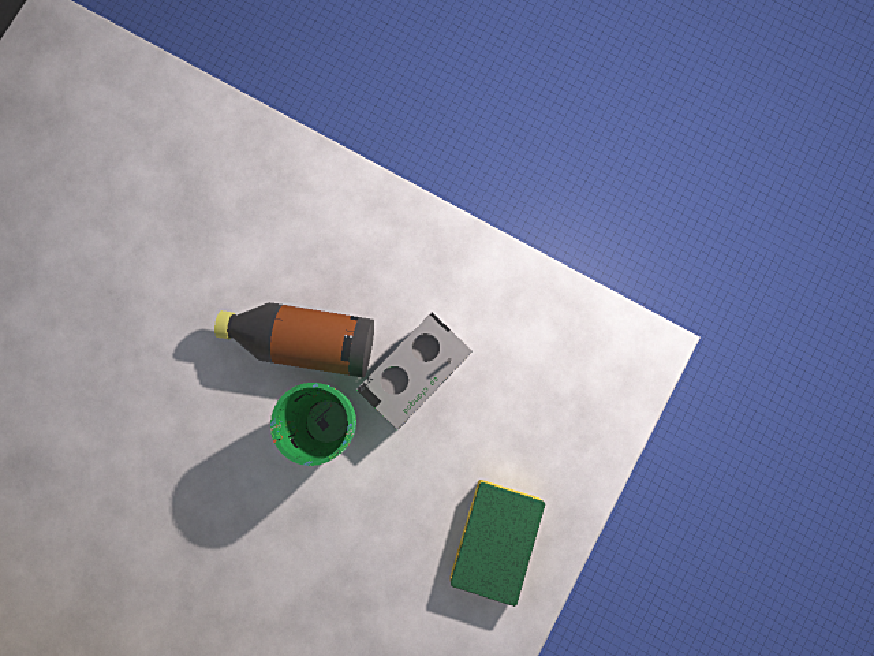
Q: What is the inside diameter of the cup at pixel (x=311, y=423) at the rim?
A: ~7.1 centimeters
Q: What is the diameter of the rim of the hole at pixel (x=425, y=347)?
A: ~3.0 centimeters
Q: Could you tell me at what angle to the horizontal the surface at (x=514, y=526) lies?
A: ~0°
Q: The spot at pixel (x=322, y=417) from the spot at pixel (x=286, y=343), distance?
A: ~10.0 centimeters
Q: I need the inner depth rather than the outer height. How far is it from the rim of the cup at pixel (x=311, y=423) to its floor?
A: ~9.5 centimeters
